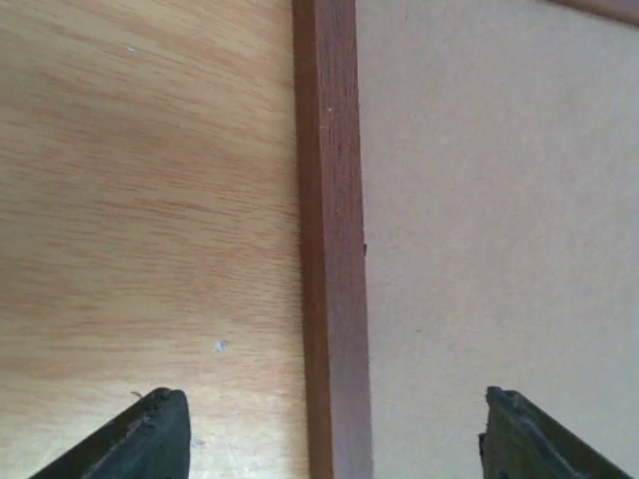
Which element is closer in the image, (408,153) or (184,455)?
(184,455)

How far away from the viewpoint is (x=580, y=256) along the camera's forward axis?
9.52 inches

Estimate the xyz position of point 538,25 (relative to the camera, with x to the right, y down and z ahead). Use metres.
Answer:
(0.099, -0.096, 0.228)

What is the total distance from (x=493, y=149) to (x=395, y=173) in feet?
0.172

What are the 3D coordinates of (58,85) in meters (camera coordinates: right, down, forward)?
(-0.070, -0.041, 0.139)

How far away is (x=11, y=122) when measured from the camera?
134 mm

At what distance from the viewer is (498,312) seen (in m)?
0.215

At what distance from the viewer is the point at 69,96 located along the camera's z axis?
140 mm

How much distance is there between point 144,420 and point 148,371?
0.072m

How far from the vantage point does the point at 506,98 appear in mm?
218

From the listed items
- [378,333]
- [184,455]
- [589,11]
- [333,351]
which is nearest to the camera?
[184,455]

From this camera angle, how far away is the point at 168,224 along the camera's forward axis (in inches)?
6.00

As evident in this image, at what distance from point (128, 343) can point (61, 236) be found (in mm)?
35

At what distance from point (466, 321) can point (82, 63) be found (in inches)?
6.37

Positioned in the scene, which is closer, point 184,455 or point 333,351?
point 184,455

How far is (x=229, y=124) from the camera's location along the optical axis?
0.529 ft

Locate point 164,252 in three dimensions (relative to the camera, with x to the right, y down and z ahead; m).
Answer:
(-0.045, 0.004, 0.152)

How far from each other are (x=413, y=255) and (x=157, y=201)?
95 millimetres

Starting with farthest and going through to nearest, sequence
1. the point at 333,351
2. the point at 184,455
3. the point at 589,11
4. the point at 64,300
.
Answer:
1. the point at 589,11
2. the point at 333,351
3. the point at 64,300
4. the point at 184,455

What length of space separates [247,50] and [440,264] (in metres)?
0.105

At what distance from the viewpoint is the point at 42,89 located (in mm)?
137

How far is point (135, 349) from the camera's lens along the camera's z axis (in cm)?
14.8

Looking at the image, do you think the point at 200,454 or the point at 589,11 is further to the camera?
the point at 589,11
